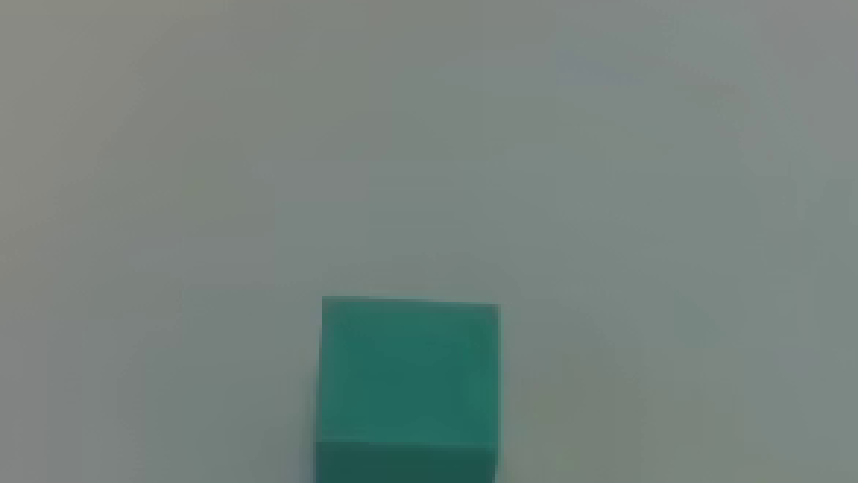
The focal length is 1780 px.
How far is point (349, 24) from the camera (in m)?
0.498
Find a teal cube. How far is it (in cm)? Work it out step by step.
Location: (411, 364)
Edge pixels: (318, 416), (500, 424)
Apparent size = sqrt((500 - 318)^2 + (424 - 416)^2) = 182 px
Actual size: about 3.7 cm
Distance = focal length * actual size / apparent size = 1780 * 3.7 / 182 = 36.2 cm
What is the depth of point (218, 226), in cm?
45.1
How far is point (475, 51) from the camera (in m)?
0.495
